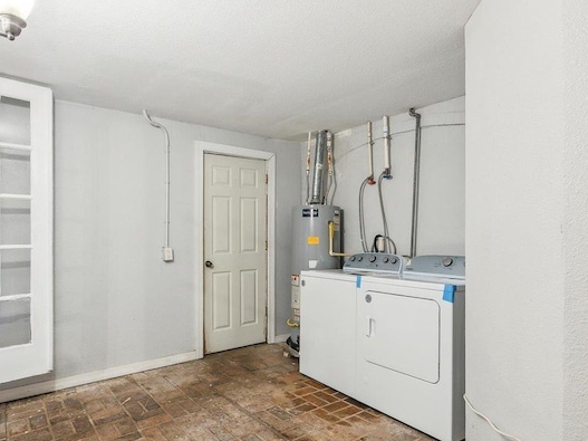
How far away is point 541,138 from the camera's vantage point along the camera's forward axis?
4.20ft

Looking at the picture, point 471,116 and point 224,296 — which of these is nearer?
point 471,116

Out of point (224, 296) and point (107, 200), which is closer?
point (107, 200)

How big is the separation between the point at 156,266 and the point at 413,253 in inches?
92.3

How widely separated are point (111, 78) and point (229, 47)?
99 centimetres

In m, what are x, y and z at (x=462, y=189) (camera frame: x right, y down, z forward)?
(1.33, -0.25, 2.95)

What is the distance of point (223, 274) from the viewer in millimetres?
3857

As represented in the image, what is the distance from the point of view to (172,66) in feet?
7.72

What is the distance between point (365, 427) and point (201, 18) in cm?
256

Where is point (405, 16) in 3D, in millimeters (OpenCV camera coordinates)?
(544, -1001, 1829)

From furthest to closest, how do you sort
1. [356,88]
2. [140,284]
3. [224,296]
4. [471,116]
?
[224,296] → [140,284] → [356,88] → [471,116]

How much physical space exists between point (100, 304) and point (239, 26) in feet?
8.15

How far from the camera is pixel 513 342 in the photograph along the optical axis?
56.6 inches

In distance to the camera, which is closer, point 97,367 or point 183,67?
point 183,67

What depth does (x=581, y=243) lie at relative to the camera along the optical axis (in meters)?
1.13

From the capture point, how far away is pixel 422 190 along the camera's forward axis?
322 cm

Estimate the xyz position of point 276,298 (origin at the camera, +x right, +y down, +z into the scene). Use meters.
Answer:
(-0.21, 0.90, 4.19)

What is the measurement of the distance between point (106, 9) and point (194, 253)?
7.57 feet

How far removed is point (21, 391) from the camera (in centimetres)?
265

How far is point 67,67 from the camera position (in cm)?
234

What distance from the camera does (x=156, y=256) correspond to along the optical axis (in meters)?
3.38

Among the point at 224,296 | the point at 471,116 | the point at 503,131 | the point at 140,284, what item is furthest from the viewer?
the point at 224,296

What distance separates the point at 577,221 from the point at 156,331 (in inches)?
128
